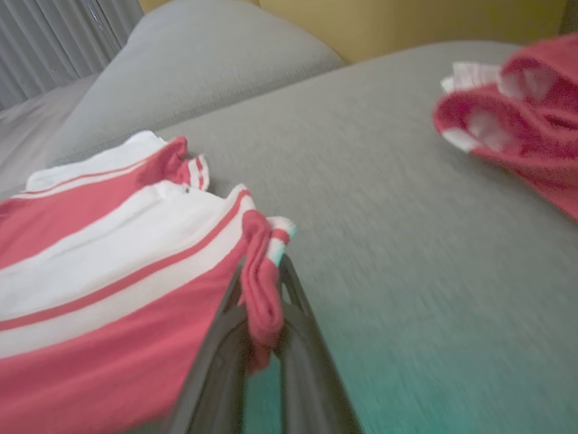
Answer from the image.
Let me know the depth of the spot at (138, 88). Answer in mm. 583mm
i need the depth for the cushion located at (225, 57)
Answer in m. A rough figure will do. 0.59m
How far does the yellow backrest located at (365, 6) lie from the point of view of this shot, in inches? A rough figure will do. 21in
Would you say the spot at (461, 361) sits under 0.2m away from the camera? yes
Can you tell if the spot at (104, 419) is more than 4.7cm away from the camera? yes
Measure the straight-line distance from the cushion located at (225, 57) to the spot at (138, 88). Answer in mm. 166mm
